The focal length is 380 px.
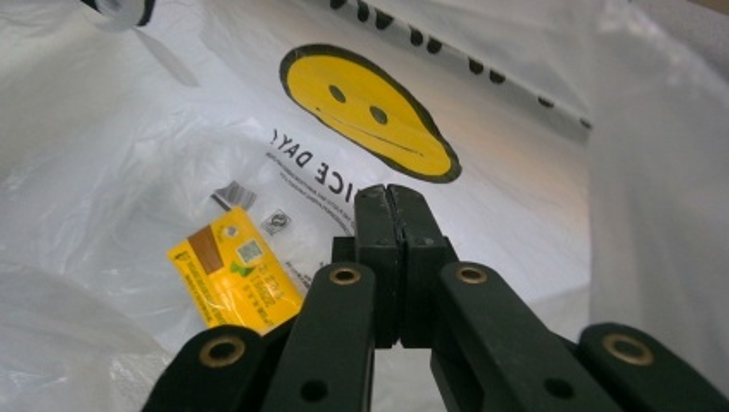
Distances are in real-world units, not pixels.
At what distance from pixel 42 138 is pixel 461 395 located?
440 mm

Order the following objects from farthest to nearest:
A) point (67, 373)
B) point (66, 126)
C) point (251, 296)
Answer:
1. point (66, 126)
2. point (67, 373)
3. point (251, 296)

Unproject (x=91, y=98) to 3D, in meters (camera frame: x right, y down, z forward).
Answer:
(-0.274, -0.108, 0.373)

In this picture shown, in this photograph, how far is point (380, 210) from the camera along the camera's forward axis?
96mm

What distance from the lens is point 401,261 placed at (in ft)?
0.268

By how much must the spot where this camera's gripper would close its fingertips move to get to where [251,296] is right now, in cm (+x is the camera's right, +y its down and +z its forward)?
(-5.6, 3.2, 4.6)

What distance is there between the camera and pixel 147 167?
1.093ft

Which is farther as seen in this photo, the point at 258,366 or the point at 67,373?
the point at 67,373

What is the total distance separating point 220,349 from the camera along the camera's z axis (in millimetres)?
58

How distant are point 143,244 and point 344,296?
0.928 feet

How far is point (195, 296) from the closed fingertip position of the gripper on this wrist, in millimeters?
99

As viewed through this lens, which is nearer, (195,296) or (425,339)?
(425,339)

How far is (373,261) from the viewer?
0.262 ft

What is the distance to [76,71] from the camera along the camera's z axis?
0.390m

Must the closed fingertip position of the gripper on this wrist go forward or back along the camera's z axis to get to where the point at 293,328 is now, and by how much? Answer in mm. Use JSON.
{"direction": "back", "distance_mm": 53}

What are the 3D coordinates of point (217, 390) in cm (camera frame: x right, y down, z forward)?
(-1.9, 2.4, 4.9)

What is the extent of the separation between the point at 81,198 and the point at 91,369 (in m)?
0.148

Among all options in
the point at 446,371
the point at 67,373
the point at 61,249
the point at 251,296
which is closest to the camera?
the point at 446,371

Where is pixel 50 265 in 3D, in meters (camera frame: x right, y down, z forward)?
(-0.241, 0.046, 0.285)

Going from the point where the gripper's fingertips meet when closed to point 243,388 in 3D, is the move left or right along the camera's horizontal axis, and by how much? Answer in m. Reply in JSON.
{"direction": "left", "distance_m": 0.025}

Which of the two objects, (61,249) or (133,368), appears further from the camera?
(61,249)

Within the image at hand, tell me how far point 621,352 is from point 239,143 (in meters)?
0.329

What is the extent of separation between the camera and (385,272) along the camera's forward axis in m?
0.080

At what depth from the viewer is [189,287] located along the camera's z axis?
16.1 cm

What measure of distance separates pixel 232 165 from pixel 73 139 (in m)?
0.162

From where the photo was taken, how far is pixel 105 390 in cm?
24.0
